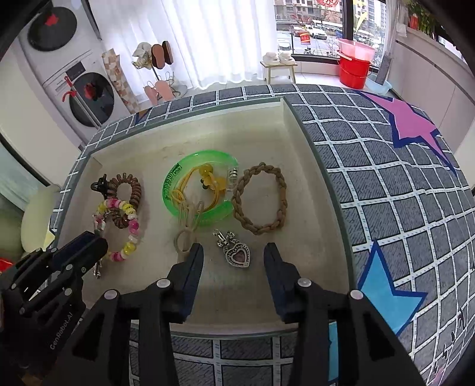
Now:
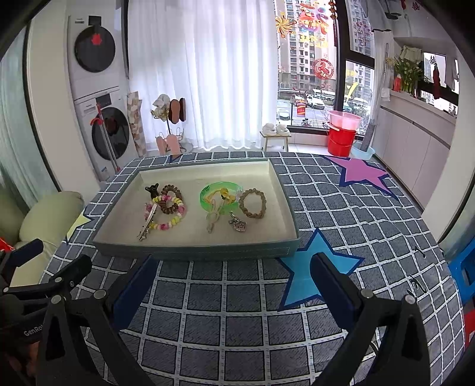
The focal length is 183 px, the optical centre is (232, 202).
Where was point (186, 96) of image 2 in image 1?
[169, 38]
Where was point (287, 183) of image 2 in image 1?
[319, 141]
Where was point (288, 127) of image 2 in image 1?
[292, 55]
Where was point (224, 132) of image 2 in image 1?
[220, 68]
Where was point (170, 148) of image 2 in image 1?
[161, 95]
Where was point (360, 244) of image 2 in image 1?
[426, 268]
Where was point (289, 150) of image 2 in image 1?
[298, 80]
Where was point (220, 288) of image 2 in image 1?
[212, 369]
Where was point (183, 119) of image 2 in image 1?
[170, 62]
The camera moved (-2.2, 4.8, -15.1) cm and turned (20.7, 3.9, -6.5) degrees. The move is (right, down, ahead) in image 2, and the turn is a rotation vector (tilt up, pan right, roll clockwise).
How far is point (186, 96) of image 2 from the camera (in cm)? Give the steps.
Match in image 1: (169, 38)
Lens distortion: too large to triangulate
Depth by eye: about 159.5 cm
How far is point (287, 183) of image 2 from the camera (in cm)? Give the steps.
Match in image 1: (319, 141)
Lens distortion: too large to triangulate
Depth by eye: about 34.8 cm
